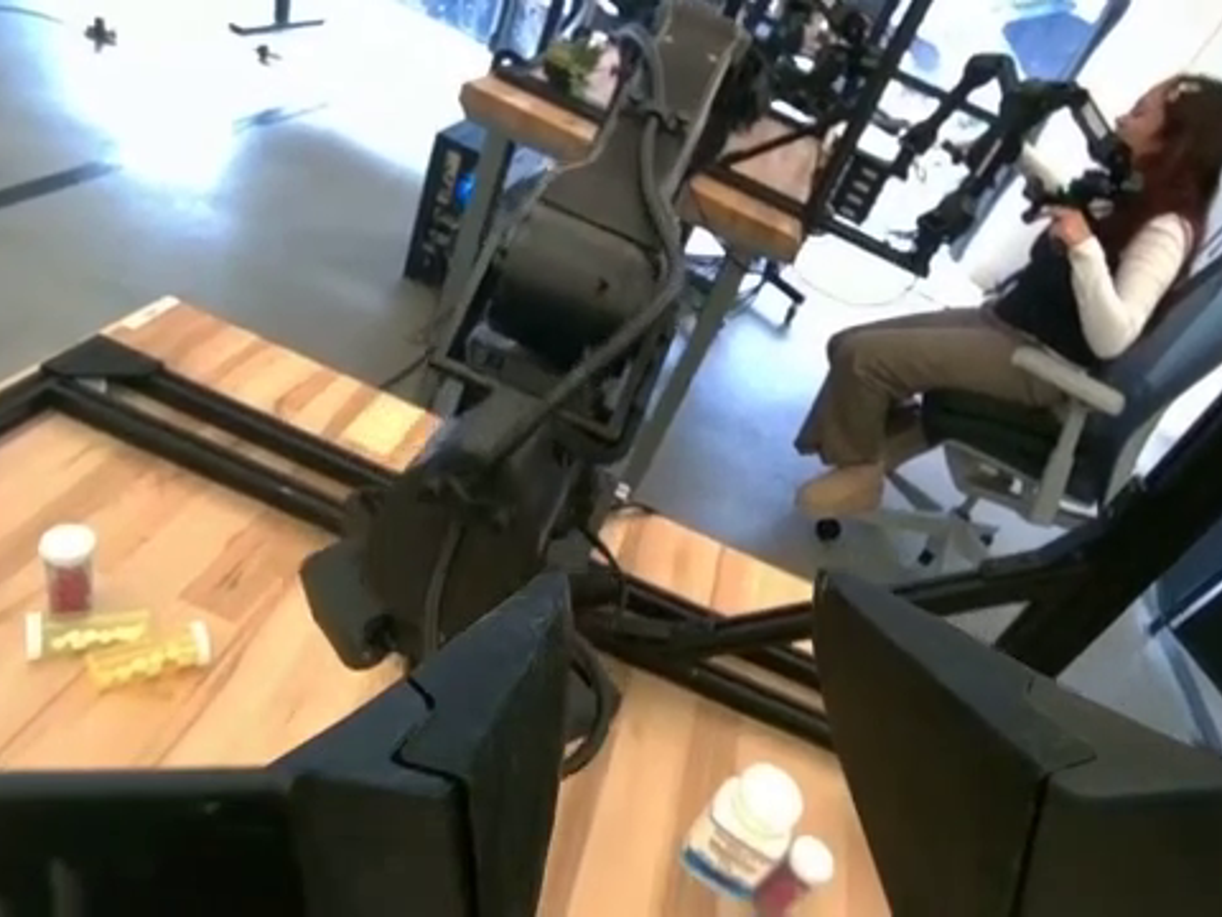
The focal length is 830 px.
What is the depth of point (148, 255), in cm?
229.8
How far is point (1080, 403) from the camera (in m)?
1.798
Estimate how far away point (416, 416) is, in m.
0.778
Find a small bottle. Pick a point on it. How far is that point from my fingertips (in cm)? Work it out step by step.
Where the fingertips would meet: pixel (693, 610), depth ≈ 11.0 cm
Small bottle: pixel (742, 831), depth ≈ 48.2 cm
Ahead = object depth − fingertip depth = 48.2 − 11.0 = 37.2 cm
Right of the fingertips ≈ 6.3 cm
Down from the fingertips ≈ 19.5 cm
Straight-line distance = √(ahead² + right² + down²) = √(37.2² + 6.3² + 19.5²) = 42.5 cm
